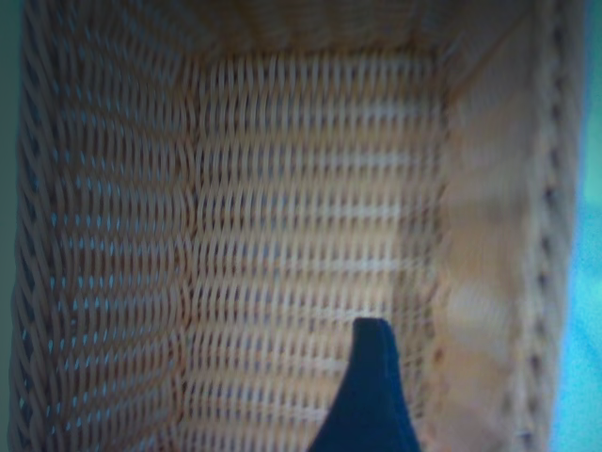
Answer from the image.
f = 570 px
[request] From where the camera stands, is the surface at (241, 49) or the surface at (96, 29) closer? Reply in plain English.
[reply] Between the surface at (241, 49) and the surface at (96, 29), the lens is nearest to the surface at (96, 29).
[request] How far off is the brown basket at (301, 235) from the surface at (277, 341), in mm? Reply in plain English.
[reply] From the surface at (277, 341) to the brown basket at (301, 235) it is 54 millimeters.
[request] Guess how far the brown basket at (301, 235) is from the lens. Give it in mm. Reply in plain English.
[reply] The distance from the camera to the brown basket at (301, 235) is 287 millimeters.
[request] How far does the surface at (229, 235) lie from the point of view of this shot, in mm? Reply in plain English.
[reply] The surface at (229, 235) appears at a camera distance of 293 millimeters.
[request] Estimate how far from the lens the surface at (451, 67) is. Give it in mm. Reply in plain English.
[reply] In this image, the depth of the surface at (451, 67) is roughly 264 millimeters.
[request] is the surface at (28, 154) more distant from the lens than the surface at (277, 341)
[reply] No.
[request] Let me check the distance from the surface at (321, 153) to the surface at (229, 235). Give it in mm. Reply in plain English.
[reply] Taking depth into account, the surface at (321, 153) and the surface at (229, 235) are 63 millimeters apart.
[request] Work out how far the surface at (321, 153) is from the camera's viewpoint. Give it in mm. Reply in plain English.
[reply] In this image, the depth of the surface at (321, 153) is roughly 286 millimeters.
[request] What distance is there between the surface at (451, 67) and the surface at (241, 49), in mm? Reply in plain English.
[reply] In the real scene, the surface at (451, 67) and the surface at (241, 49) are separated by 104 millimeters, point to point.
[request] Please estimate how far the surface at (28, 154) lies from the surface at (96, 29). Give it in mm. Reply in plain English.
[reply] In the real scene, the surface at (28, 154) and the surface at (96, 29) are separated by 60 millimeters, point to point.
